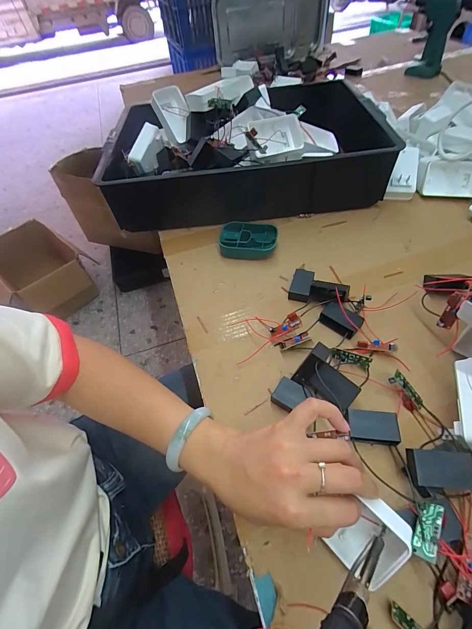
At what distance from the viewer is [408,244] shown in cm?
48.0

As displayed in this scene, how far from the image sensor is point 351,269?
45.8 cm

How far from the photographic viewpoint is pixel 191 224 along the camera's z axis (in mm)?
542

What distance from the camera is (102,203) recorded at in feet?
4.272

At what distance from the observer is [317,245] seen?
494mm

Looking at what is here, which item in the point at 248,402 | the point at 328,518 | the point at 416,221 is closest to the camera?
the point at 328,518

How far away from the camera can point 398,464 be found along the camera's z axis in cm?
29.3

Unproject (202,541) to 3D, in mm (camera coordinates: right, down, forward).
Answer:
(-95, 644, 847)

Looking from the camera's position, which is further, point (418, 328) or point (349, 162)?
point (349, 162)

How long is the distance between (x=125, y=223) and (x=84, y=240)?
1.432 meters

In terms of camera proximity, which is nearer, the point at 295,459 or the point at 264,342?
the point at 295,459

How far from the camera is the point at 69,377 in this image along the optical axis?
29.5 cm

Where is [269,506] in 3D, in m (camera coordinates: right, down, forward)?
(0.024, 0.138, 0.215)

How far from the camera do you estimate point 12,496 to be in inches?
7.66

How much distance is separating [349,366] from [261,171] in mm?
316

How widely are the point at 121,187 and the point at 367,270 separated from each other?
0.403m

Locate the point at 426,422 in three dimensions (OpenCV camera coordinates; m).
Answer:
(0.203, 0.116, 0.319)

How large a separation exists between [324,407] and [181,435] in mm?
128

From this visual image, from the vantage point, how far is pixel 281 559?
0.259 metres

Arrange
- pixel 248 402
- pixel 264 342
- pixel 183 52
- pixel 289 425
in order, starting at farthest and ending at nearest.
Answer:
pixel 183 52 → pixel 264 342 → pixel 248 402 → pixel 289 425

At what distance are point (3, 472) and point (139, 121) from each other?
2.009 ft

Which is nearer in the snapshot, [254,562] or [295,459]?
[295,459]

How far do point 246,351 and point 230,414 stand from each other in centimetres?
8.1
